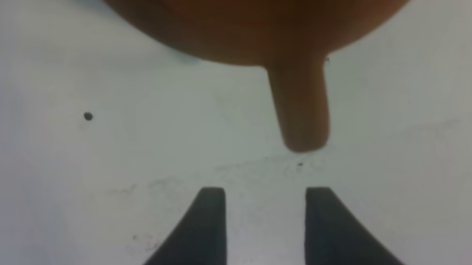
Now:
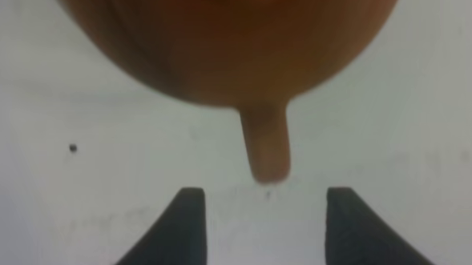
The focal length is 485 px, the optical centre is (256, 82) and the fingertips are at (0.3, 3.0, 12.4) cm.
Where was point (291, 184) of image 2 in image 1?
[327, 155]
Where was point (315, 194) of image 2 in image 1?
[355, 167]
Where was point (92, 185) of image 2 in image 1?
[110, 155]
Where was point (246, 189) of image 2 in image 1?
[275, 160]
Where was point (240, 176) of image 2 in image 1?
[270, 145]
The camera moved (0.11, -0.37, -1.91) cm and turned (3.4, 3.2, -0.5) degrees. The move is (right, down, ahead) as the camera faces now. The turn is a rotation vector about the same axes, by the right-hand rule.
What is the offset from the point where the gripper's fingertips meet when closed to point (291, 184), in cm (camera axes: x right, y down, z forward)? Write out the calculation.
Match in image 1: (327, 155)
Lens distortion: small
Corrected for the turn = (327, 155) rotated by (-3.4, -3.2, 0.5) degrees = (299, 185)
Disparity in x = 299 - 291 = 8 px, too small to triangulate
Depth by eye ≈ 21.3 cm
Right of the camera = (x - centre x) · depth / focal length = (291 - 256) · 21.3 / 485 = 1.5 cm
Down from the camera = (y - centre y) · depth / focal length = (184 - 82) · 21.3 / 485 = 4.5 cm
From the fingertips = (right, down, depth) - fingertips = (1.5, 4.5, 21.3) - (0.3, 3.0, 12.4) = (1.2, 1.5, 8.9) cm
If I closed now, would that point be between the fingertips? no
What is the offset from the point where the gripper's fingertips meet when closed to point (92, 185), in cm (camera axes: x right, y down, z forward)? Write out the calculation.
Match in image 1: (110, 155)
Lens distortion: small
Corrected for the turn = (110, 155) rotated by (-3.4, -3.2, 0.5) degrees = (77, 185)
Disparity in x = 77 - 92 = -15 px
Pixels from centre = 77 - 256 = -179 px
Depth = (focal length · move right - pixels from centre · move ahead) / disparity = (485 · 0.11 - (-179) · (-1.91)) / (-15) = (53.35 - 341.89) / (-15) = -288.54 / (-15) = 19.2 cm
Right of the camera = (x - centre x) · depth / focal length = (92 - 256) · 19.2 / 485 = -6.5 cm
Down from the camera = (y - centre y) · depth / focal length = (185 - 82) · 19.2 / 485 = 4.1 cm
From the fingertips = (right, down, depth) - fingertips = (-6.5, 4.1, 19.2) - (0.3, 3.0, 12.4) = (-6.8, 1.1, 6.8) cm
If I closed now, would that point be between the fingertips? no
